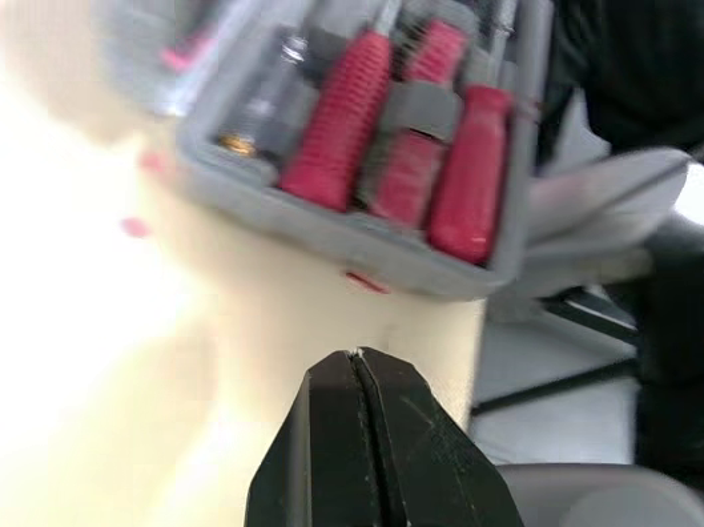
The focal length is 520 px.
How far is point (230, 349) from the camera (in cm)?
14.8
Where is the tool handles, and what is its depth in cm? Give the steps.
Location: (344, 123)
Edges: (315, 106), (373, 127)
Size in pixels = √((373 - 315)² + (127 - 106)²) = 62 px
Physical size ≈ 2.2 cm
Depth = focal length × physical size / size in pixels = 520 × 2.2 / 62 = 18.5 cm
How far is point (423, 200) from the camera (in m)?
0.172
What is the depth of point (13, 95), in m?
0.163
